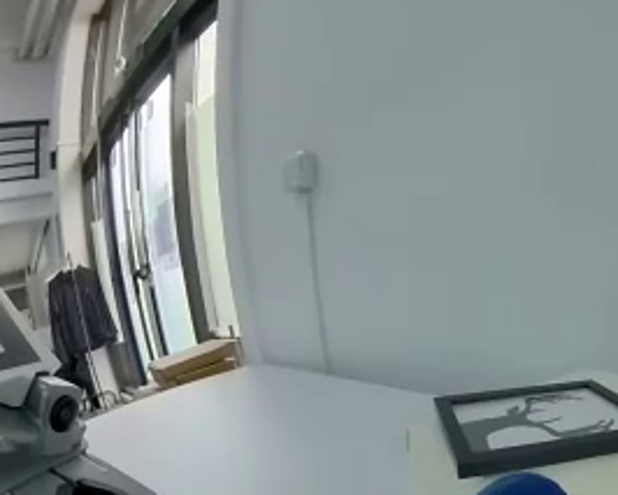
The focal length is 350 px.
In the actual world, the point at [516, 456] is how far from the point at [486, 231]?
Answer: ~45.1 centimetres
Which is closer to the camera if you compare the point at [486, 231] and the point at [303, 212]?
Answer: the point at [486, 231]
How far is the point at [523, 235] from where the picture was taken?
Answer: ~51.5 centimetres
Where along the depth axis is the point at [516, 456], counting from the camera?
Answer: ~18.5 centimetres
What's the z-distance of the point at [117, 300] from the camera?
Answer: ~312.9 centimetres
